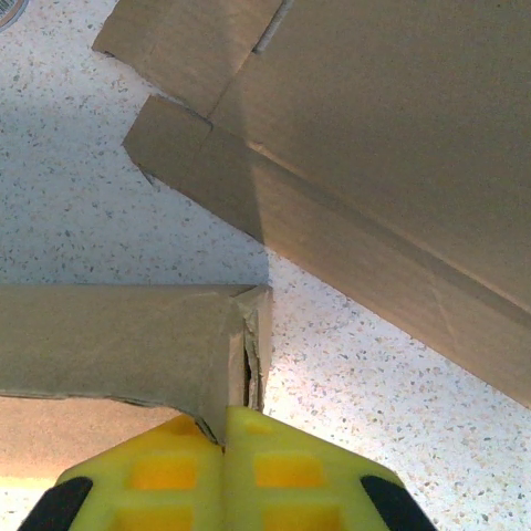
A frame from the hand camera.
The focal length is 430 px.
Prompt: If the robot was trying to centre the cardboard box at 387,146, did its aim overshoot to the right?
Response: no

Prompt: Hooking the cardboard box at 387,146 and towing it rightward across the picture would take it which way, away from the centre or toward the centre?
Response: away from the centre

